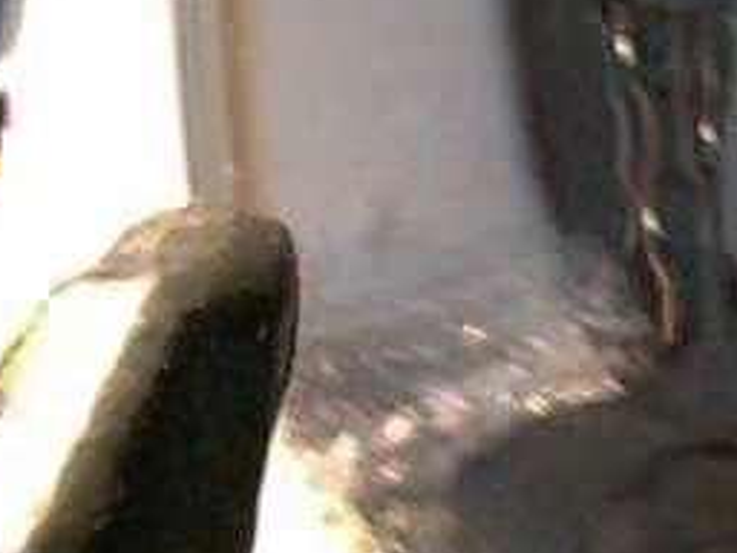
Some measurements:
Can you tell if the spot at pixel 323,542 is more than 40 cm away from the camera? (Y/N)
Answer: N
Can you tell if the spot at pixel 1,208 is more than 10 cm away from the camera? (Y/N)
Answer: Y
Can you tell if the spot at pixel 171,99 is more than 32 cm away from the camera? (Y/N)
Answer: N
Can you tell if the spot at pixel 335,7 is more than 20 cm away from the camera? (Y/N)
Answer: Y
